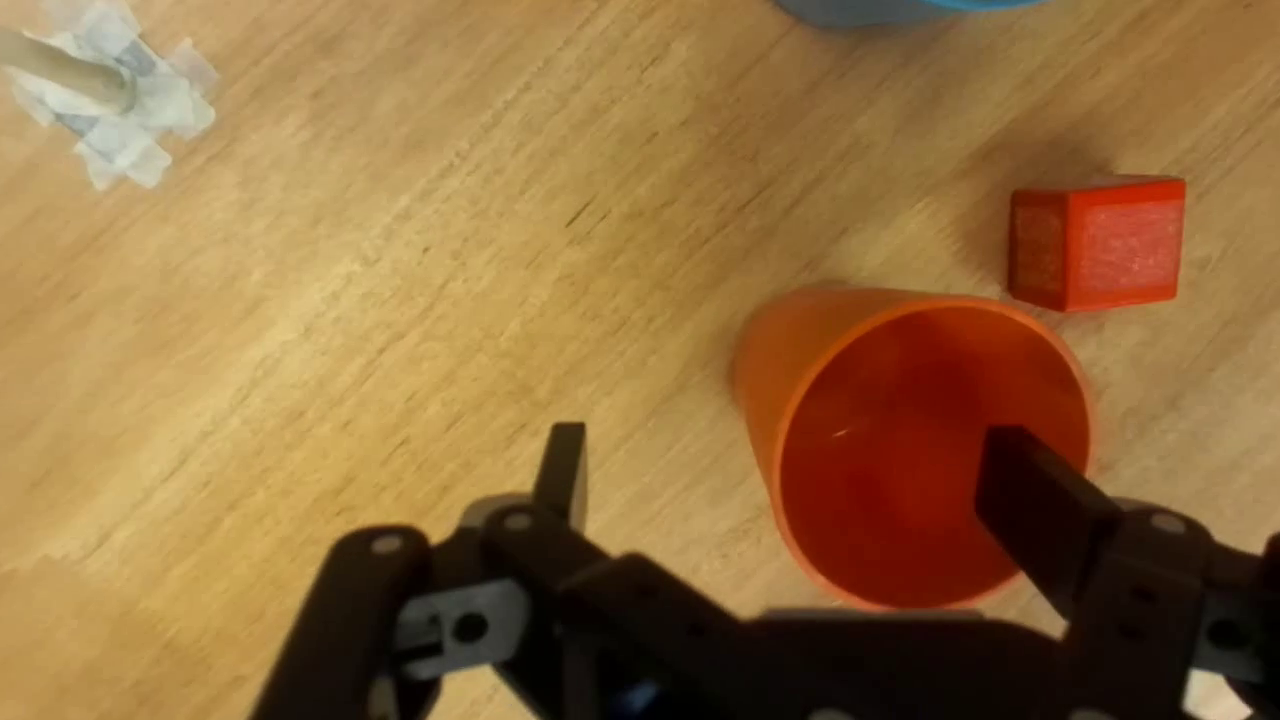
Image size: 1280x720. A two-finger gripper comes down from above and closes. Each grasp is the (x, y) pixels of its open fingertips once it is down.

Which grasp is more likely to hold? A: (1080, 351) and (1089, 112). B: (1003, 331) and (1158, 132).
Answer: A

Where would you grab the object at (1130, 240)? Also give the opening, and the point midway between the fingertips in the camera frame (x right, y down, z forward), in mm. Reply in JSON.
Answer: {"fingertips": [[1055, 114], [1095, 348]], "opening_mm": 80, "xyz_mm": [141, -41, 239]}

